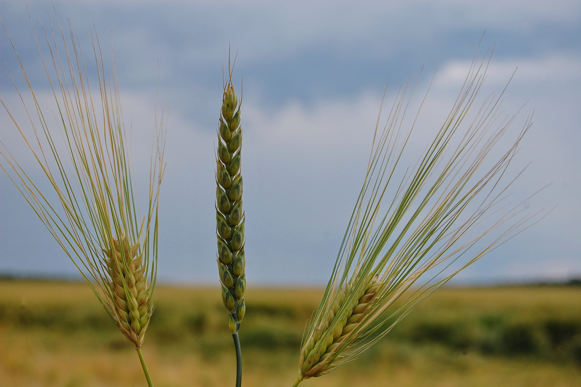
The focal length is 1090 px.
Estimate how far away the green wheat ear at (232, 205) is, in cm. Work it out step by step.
Edge pixels: (226, 83), (232, 333)
Real span ≈ 9.1 cm
Span in the image = √((232 - 226)² + (333 - 83)²) = 250 px
Depth = focal length · real span / span in the image = 1090 · 9.1 / 250 = 39.7 cm
